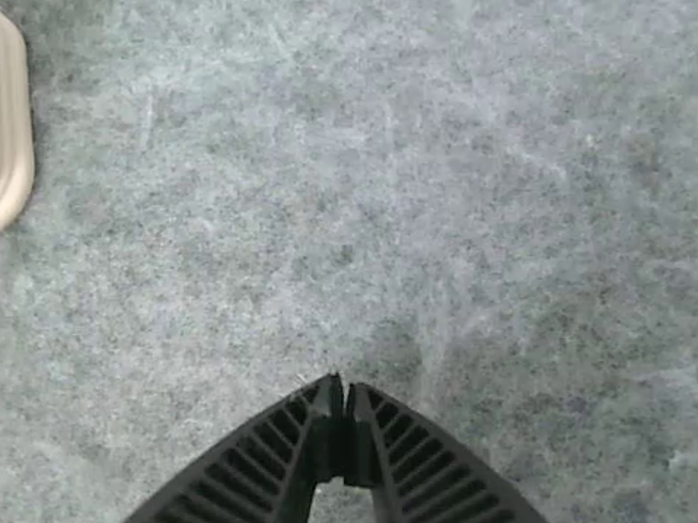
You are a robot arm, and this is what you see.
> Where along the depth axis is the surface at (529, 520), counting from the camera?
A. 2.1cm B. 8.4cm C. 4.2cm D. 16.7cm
B.
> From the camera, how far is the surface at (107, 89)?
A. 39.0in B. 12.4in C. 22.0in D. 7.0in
D.
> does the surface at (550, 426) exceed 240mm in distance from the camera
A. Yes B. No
B.
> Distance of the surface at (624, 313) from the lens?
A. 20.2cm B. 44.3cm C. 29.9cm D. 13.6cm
D.
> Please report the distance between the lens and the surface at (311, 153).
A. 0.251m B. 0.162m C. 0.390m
B.
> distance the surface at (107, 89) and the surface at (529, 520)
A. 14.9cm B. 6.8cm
A.
